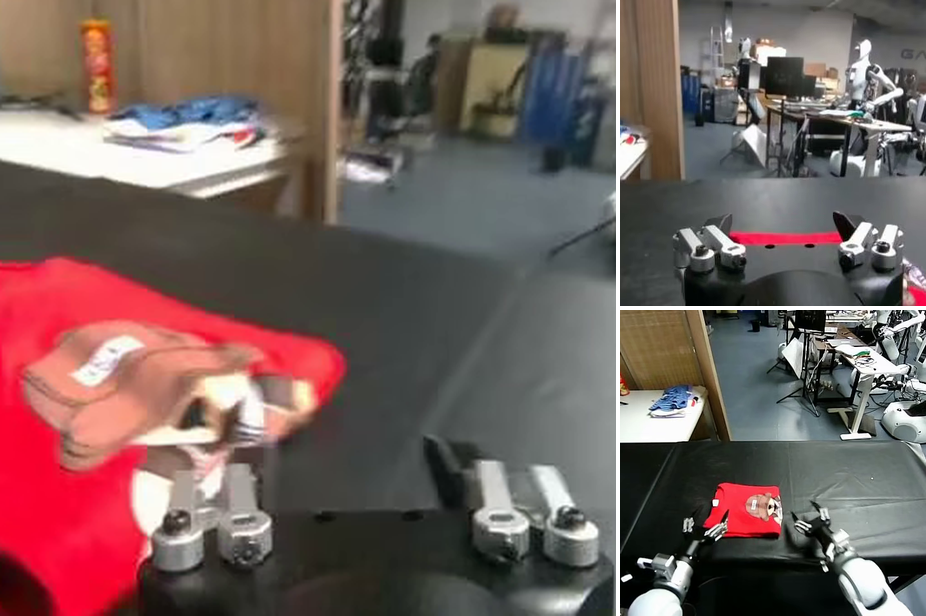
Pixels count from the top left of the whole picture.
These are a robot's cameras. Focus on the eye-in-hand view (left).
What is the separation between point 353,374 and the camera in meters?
0.334

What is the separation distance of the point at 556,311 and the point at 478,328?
0.063 m

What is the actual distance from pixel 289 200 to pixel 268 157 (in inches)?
9.79

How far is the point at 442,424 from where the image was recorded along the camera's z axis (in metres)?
0.294

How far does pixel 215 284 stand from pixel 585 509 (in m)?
0.293

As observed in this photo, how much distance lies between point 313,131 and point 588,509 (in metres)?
1.051

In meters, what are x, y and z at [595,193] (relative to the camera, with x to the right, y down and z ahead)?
(1.773, -0.706, 3.632)

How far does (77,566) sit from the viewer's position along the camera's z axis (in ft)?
0.619

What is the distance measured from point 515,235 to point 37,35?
225.5 centimetres

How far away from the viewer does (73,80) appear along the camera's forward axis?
1717 millimetres

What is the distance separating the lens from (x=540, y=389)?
1.046 ft

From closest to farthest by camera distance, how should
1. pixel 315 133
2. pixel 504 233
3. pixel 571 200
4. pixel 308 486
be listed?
pixel 308 486, pixel 315 133, pixel 504 233, pixel 571 200

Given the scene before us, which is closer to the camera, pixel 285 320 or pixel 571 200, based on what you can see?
pixel 285 320

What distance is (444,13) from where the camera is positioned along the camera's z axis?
213.12 inches

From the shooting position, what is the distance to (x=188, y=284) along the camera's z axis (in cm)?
44.7

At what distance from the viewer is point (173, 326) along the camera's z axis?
32.6 cm

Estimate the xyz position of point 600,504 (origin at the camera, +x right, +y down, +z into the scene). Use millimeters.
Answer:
(122, 82, 243)

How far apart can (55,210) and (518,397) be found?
49.9cm

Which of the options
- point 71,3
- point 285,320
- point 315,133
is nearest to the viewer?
point 285,320

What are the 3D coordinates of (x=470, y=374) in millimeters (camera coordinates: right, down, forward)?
(91, 38, 333)

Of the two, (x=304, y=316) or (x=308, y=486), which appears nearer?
(x=308, y=486)

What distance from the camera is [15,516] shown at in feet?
0.678

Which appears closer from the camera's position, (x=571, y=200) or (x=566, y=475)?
(x=566, y=475)
